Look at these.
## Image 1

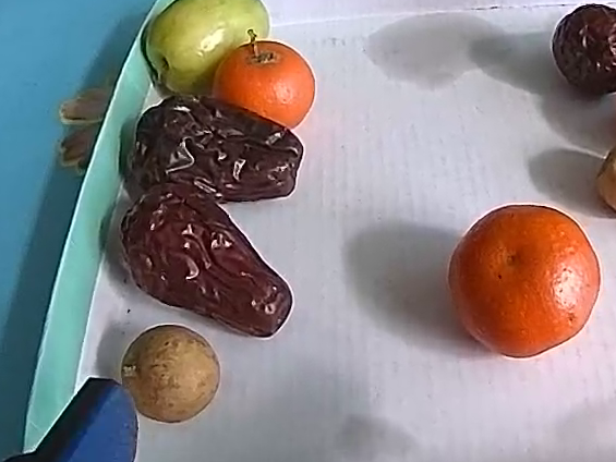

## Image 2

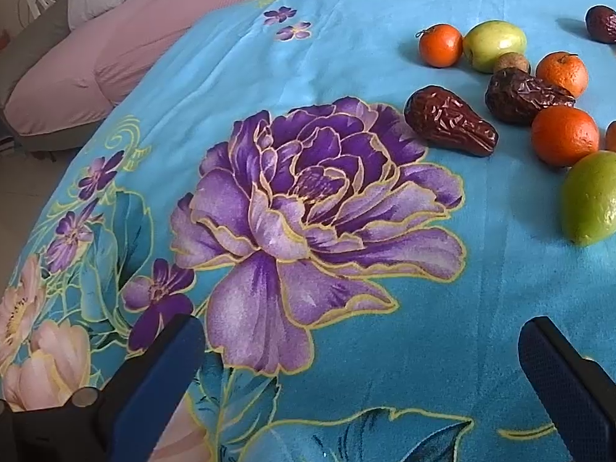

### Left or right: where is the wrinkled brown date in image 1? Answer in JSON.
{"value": "left"}

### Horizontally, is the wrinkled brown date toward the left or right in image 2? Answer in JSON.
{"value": "right"}

